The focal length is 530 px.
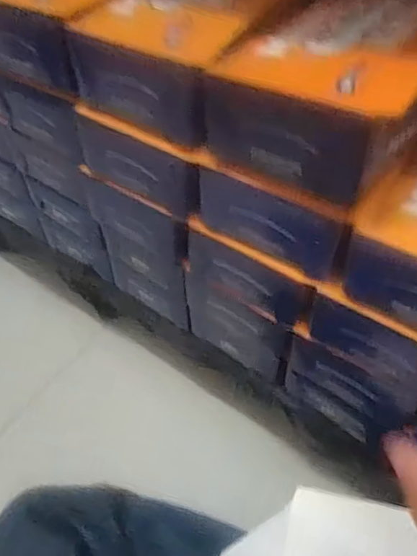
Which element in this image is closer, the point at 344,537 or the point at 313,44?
the point at 313,44

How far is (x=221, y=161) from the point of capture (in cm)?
35.7

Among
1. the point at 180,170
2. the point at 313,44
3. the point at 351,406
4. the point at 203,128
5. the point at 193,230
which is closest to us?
the point at 313,44

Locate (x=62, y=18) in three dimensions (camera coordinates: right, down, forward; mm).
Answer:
(-100, -177, 365)

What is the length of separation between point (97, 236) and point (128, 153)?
178 millimetres

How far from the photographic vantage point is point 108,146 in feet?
1.397

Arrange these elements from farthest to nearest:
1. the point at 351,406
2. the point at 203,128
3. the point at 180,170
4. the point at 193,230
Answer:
the point at 351,406
the point at 193,230
the point at 180,170
the point at 203,128

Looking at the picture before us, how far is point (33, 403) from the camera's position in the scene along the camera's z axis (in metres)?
0.744

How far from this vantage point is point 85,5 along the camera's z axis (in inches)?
14.70

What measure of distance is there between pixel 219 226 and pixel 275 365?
0.558ft

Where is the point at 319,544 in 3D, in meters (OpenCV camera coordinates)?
(0.097, 0.232, 0.457)

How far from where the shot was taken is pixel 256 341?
482mm

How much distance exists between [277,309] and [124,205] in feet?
0.551

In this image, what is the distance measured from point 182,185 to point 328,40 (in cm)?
14.2

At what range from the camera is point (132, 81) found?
1.183ft

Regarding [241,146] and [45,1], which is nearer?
[241,146]

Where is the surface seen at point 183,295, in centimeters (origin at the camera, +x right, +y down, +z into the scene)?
(-2.5, 1.7, 53.0)

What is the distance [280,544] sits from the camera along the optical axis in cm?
45.9

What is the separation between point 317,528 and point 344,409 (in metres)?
0.106

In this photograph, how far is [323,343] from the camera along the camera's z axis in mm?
428

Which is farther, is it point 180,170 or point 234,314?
point 234,314

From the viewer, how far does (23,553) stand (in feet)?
1.350

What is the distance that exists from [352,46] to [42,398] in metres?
0.623
